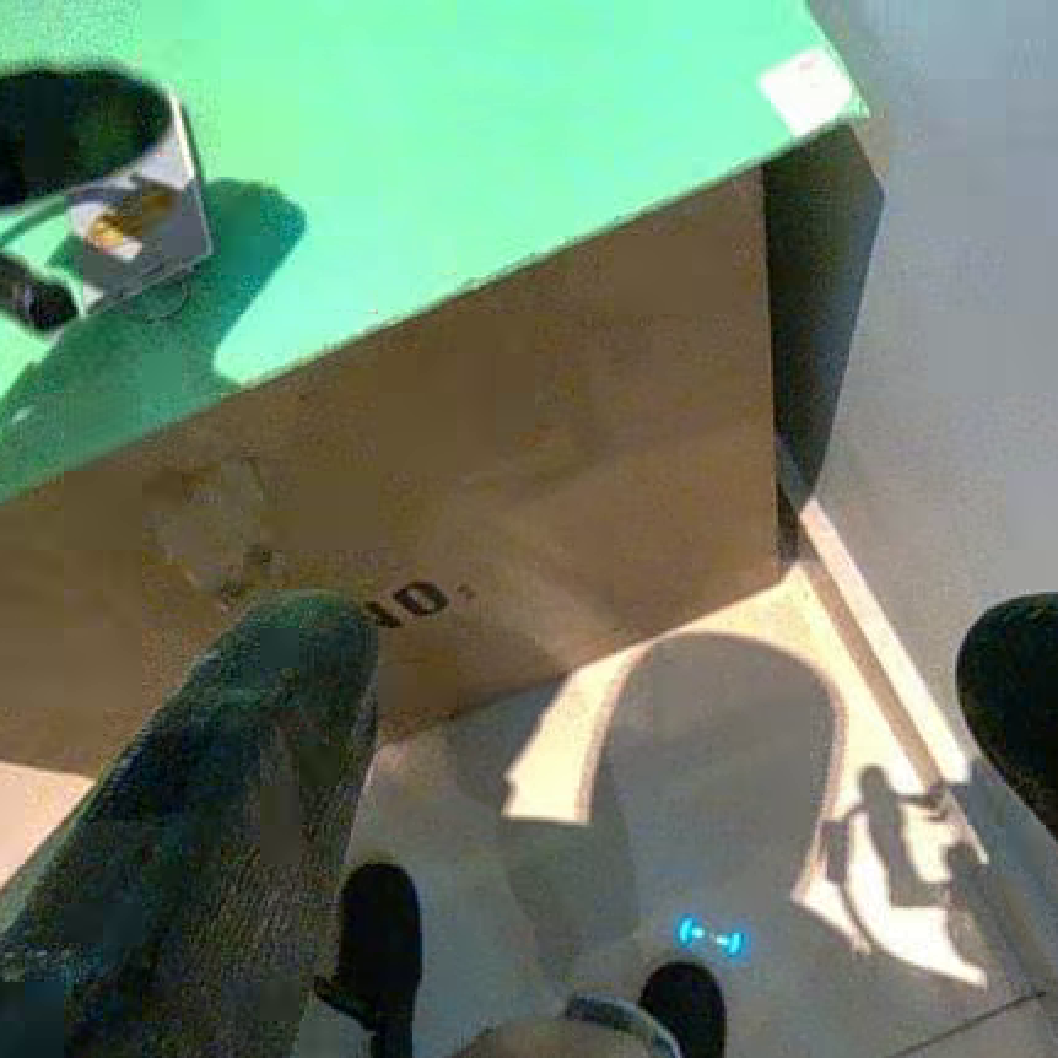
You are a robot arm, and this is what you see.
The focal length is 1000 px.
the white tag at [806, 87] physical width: 2.4 centimetres.
